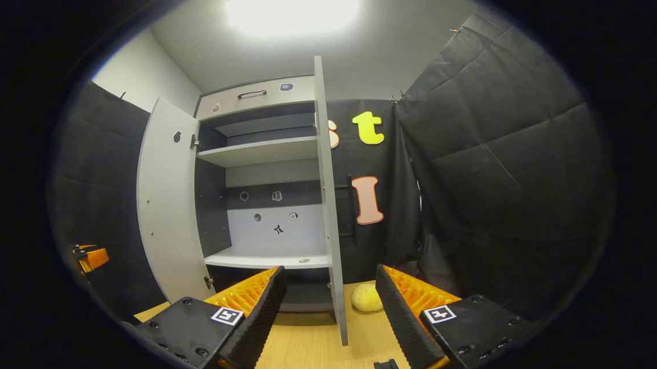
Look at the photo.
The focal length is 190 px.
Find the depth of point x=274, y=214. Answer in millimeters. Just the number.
833
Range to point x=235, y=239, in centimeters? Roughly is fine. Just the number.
81
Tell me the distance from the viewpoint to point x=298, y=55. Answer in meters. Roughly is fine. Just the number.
1.56
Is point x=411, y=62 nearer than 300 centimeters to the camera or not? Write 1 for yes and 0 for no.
1
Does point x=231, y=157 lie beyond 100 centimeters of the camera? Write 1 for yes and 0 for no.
0
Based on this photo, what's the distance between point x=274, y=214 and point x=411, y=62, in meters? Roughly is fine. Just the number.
1.95
